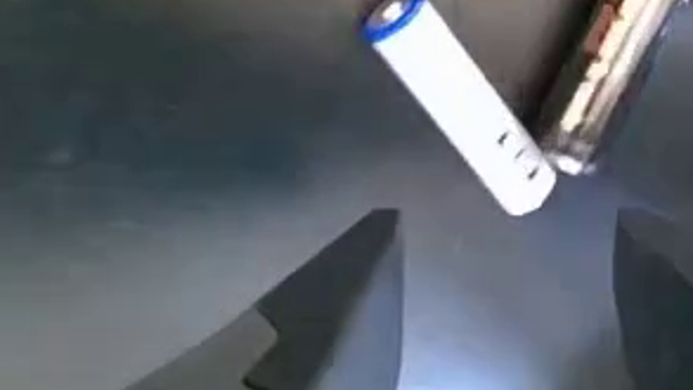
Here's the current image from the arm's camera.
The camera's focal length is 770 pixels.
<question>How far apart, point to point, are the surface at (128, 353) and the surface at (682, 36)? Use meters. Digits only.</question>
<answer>0.110</answer>
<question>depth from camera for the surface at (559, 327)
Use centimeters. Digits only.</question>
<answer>15.2</answer>
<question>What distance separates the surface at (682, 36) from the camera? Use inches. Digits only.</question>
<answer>5.4</answer>
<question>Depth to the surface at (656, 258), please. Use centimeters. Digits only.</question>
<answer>8.8</answer>
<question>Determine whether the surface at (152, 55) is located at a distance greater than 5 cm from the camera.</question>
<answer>yep</answer>
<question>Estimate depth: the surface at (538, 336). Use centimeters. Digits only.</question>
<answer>15.1</answer>
